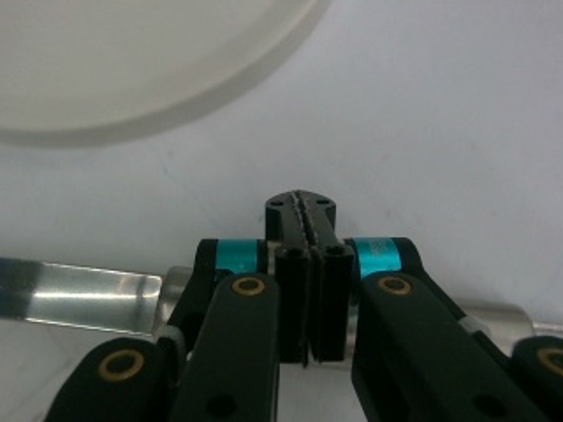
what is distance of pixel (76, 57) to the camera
~124 mm
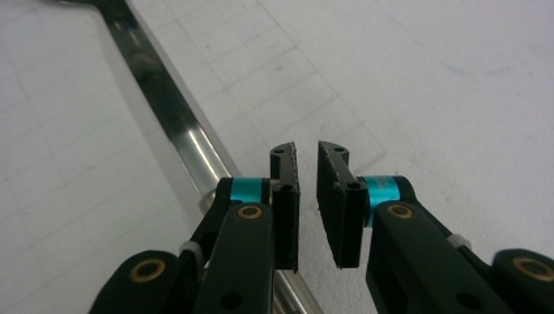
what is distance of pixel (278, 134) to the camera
~149 mm
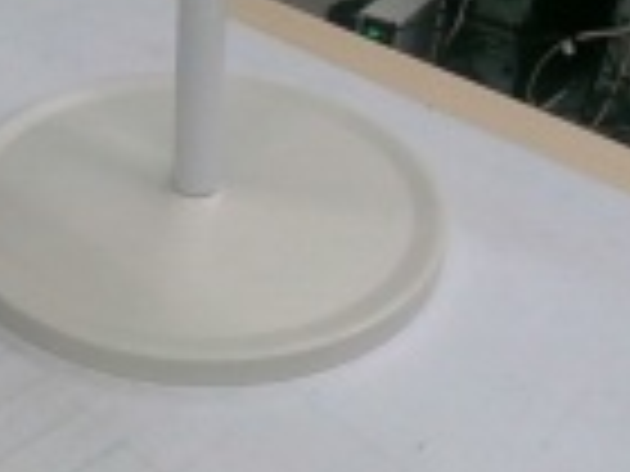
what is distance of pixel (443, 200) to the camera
~431 mm
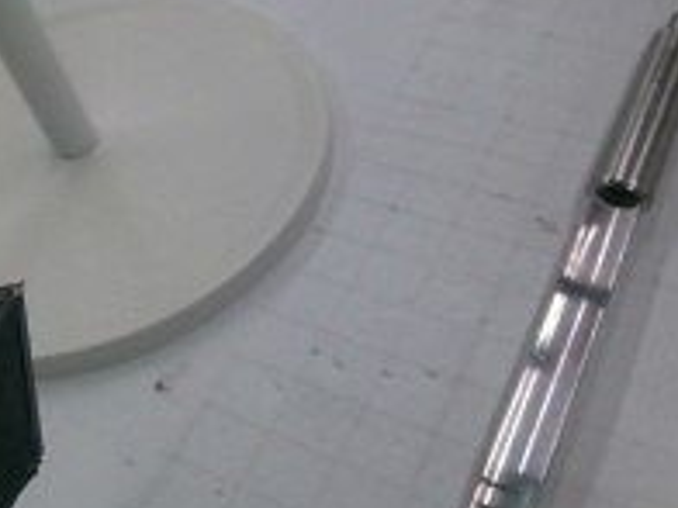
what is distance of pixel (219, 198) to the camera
~282 mm
